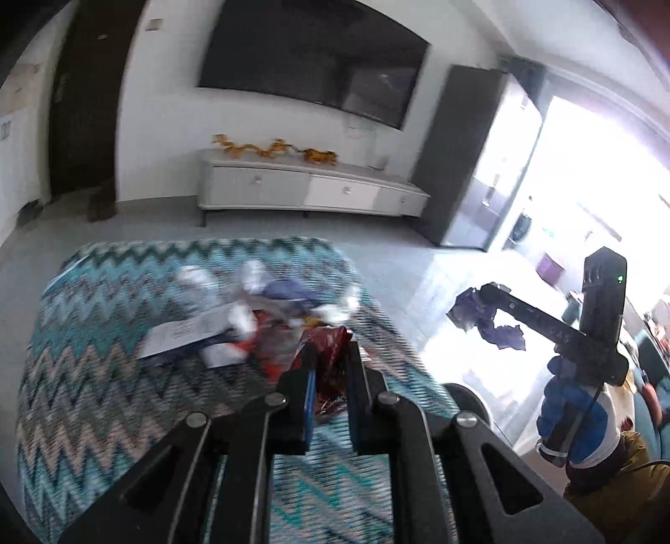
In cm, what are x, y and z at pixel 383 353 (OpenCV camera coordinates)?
(7.9, 10.7, 37.2)

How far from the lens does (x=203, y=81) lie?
38.53 inches

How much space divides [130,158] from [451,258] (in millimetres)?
2569

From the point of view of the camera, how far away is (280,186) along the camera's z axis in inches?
57.88

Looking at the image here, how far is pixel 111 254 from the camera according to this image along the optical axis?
34.8cm

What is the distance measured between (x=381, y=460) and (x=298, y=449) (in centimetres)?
24.0

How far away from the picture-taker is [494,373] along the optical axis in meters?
1.075

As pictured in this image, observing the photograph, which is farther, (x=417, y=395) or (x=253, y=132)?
(x=253, y=132)

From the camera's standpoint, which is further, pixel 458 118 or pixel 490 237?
pixel 490 237

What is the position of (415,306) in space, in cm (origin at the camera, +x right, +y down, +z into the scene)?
(46.2, 13.0, 135.3)

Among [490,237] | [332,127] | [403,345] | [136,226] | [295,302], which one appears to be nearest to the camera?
[295,302]

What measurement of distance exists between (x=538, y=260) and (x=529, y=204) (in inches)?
35.34

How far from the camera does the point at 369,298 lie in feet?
1.545

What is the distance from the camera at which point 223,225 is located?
1.452 metres

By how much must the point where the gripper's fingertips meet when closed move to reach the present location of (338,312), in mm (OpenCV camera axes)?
(11, 9, 236)

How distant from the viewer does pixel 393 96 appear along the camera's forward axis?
156.2cm

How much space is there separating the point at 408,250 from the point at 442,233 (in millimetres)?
436

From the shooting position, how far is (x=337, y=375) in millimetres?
112

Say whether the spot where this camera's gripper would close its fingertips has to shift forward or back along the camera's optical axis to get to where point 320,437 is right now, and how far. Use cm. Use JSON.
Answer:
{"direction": "forward", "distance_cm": 11.6}

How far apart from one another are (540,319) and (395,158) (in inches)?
88.45

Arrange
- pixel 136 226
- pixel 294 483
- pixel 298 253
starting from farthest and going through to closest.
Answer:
1. pixel 136 226
2. pixel 298 253
3. pixel 294 483

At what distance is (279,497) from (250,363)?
167 mm

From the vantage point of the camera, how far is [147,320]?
289 mm

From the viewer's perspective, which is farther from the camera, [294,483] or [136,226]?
[136,226]

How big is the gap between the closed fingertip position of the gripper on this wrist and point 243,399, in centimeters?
18.8

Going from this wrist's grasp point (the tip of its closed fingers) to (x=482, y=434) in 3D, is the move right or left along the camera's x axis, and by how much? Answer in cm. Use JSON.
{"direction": "right", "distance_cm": 4.5}

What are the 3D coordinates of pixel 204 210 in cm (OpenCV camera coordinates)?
(-75.0, -42.8, 135.5)
